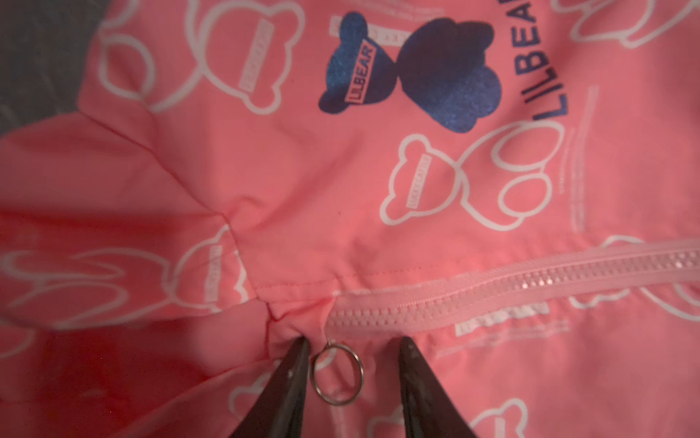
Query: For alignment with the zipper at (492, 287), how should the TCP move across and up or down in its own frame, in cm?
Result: It's 5.5 cm right and 2.0 cm up in the gripper's frame.
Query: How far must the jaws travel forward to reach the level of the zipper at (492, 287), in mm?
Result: That'd be 11 mm.
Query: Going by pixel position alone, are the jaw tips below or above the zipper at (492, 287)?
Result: The jaw tips appear below the zipper at (492, 287) in the frame.
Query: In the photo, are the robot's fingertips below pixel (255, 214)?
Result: Yes.
